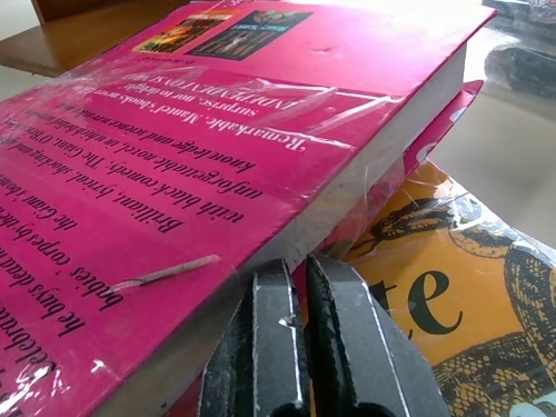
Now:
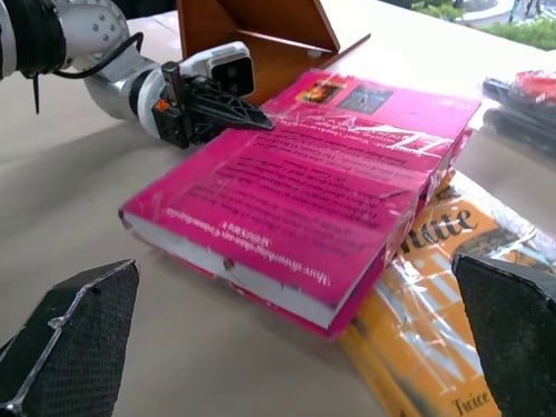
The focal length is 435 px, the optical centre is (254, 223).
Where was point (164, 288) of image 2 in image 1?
out of view
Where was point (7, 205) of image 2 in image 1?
out of view
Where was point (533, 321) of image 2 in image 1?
on the gripper
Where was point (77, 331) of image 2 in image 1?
on the gripper
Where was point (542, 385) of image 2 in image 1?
on the gripper
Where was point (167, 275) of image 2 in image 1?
out of view
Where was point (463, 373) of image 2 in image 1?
out of view
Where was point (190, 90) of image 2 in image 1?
out of view
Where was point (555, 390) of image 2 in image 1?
on the gripper
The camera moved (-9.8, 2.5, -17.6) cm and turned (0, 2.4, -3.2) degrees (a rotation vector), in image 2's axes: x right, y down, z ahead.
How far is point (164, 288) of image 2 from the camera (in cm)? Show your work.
Same point in image 1: out of view, so can't triangulate
Depth by eye ≈ 27.2 cm
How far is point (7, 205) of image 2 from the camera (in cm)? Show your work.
Same point in image 1: out of view, so can't triangulate
Depth by eye ≈ 34.7 cm
